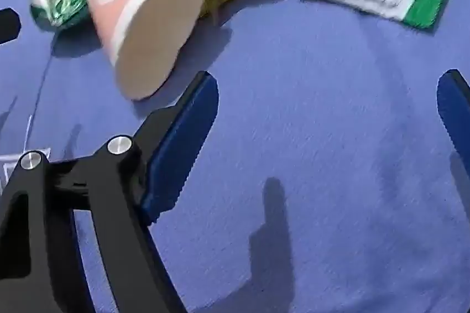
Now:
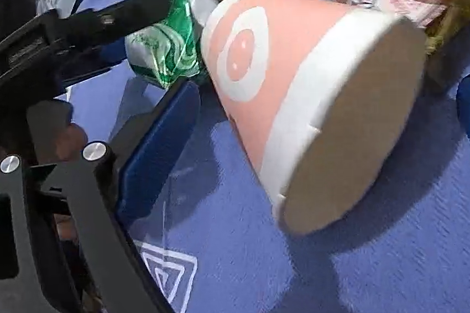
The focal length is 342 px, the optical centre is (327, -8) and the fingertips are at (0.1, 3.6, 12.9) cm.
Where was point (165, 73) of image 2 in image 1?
[54, 14]
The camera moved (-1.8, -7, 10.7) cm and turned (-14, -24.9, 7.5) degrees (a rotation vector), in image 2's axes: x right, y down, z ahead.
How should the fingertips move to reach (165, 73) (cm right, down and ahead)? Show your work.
Match in image 1: (54, 14)
Lens distortion: significant, but it mostly cancels in the depth
Corrected for the turn = (54, 14) rotated by (14, 24.9, -7.5) degrees = (242, -47)
Disparity in y = -47 - 73 = -120 px
Pixels from centre = -47 - (-8) = -39 px
Depth = (focal length * move down - pixels from centre * move ahead) / disparity = (342 * (-7) - (-39) * 10.7) / (-120) = (-2394 - (-417.3)) / (-120) = -1976.7 / (-120) = 16.5 cm
Right of the camera: about -8.8 cm
Down from the camera: about 4.3 cm
From the fingertips = (right, down, depth) - fingertips = (-8.8, 4.3, 16.5) - (0.1, 3.6, 12.9) = (-8.9, 0.7, 3.6) cm
Is that point where the fingertips would close? no
